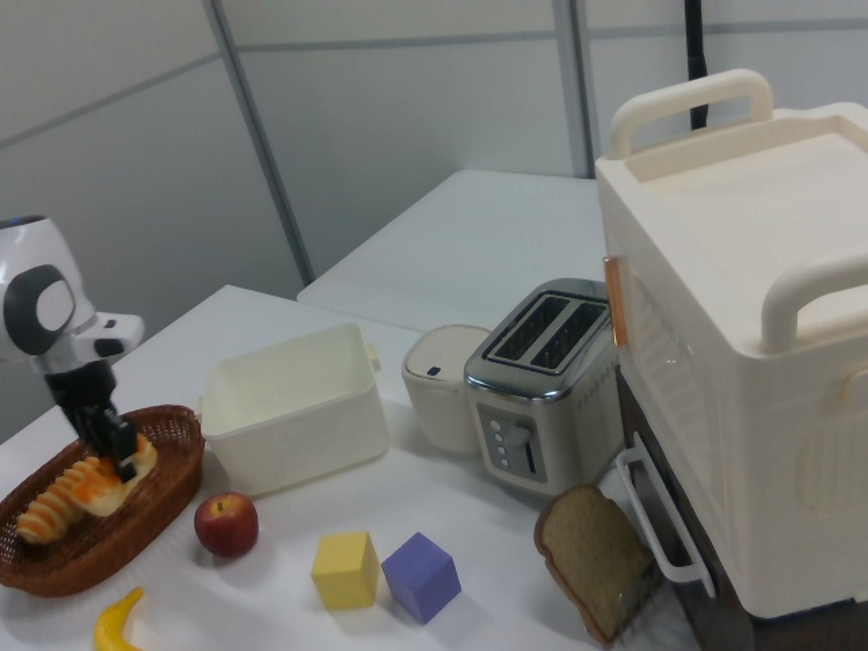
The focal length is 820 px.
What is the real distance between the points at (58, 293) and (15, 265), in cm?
5.1
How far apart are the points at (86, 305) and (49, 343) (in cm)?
10.2
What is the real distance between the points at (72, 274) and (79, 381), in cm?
13.1
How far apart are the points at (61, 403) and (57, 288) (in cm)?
17.9
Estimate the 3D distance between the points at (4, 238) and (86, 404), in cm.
22.4
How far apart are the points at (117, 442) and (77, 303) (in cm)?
18.0
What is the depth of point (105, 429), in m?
1.028
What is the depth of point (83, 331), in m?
0.968
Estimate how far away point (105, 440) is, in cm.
103.7
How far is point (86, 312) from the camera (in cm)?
97.4
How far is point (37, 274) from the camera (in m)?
0.881
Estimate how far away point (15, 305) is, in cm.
84.2
